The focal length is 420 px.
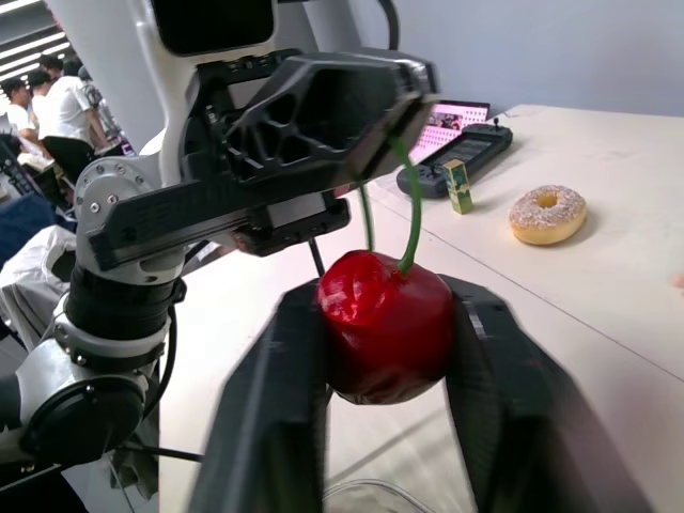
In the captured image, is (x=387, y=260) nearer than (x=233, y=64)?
Yes

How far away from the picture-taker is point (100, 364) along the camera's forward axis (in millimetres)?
251

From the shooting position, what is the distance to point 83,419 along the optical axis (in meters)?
0.246

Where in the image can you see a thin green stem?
(416, 215)

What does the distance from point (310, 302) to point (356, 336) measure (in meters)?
0.011

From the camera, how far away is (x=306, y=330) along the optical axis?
0.069 meters

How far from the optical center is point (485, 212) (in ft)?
1.779

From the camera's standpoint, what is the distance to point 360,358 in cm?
7.4

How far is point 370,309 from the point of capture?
0.075m

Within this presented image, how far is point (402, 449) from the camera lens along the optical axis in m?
0.315

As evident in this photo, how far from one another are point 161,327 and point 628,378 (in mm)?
327

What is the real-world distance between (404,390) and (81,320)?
0.234 m

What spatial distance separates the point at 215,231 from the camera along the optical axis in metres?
0.124

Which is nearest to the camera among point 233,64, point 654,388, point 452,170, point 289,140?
point 289,140

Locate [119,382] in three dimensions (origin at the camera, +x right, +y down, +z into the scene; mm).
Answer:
(-140, 78, 259)

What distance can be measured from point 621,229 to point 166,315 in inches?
17.14

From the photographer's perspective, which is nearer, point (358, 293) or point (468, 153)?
point (358, 293)

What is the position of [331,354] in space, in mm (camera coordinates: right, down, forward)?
(-2, 18, 77)
